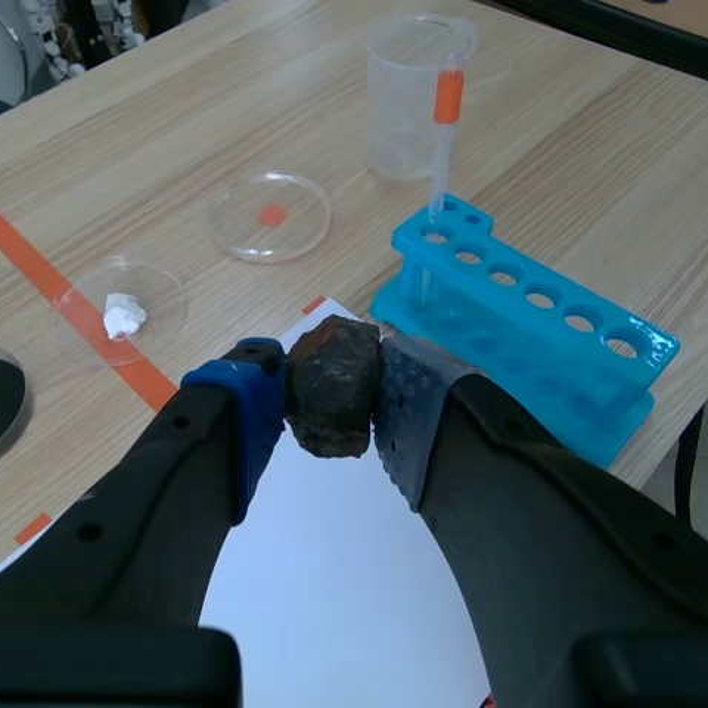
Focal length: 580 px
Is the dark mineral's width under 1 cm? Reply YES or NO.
NO

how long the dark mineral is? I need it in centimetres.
3.5 cm

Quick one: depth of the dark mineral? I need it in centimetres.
13.6 cm

